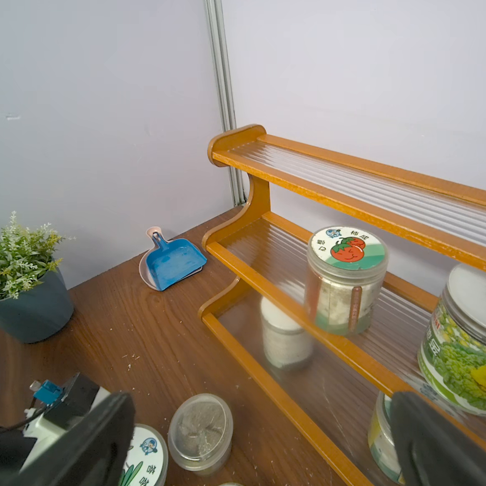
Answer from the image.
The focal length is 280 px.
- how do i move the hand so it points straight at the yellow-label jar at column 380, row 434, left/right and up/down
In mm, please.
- Move the gripper 144 mm to the right and 224 mm down.
